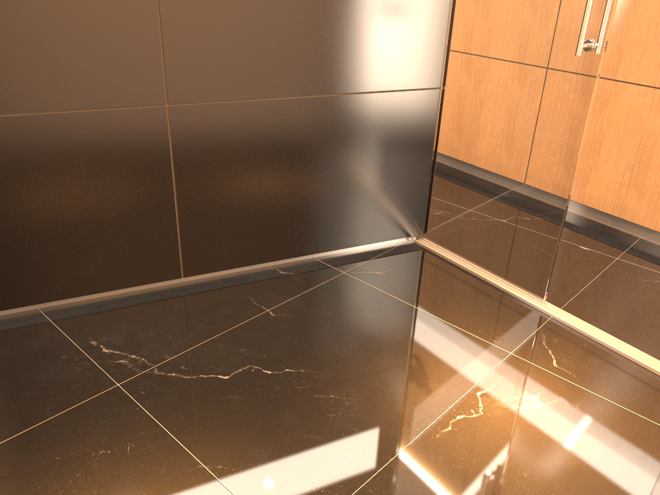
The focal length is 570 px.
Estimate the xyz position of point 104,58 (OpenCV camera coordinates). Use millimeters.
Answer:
(-924, -773, 2344)

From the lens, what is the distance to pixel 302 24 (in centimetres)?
263

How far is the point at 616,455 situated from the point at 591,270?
1.47m

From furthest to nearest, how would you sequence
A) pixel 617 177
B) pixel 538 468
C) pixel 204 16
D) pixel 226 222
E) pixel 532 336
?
pixel 617 177 → pixel 226 222 → pixel 532 336 → pixel 204 16 → pixel 538 468

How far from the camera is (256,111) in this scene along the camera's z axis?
8.91ft

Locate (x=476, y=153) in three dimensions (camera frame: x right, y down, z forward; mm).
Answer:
(771, -497, 3006)

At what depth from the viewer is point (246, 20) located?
2.52m

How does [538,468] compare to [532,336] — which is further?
[532,336]

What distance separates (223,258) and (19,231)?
94cm

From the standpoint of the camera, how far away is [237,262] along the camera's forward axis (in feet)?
9.90

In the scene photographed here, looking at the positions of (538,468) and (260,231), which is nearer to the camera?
(538,468)

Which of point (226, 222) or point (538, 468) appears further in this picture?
point (226, 222)

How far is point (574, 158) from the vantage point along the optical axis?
8.40 feet

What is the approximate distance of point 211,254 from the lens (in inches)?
115

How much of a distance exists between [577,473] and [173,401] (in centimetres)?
147

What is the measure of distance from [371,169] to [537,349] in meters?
1.27

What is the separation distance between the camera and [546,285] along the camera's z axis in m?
2.85

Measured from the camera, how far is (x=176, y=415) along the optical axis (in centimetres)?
212

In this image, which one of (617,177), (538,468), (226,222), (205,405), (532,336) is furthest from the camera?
(617,177)

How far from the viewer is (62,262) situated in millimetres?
2621

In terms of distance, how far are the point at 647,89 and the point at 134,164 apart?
294cm

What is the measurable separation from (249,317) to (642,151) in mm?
2598

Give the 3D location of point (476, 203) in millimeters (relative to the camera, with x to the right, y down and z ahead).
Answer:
(792, -239, 3088)
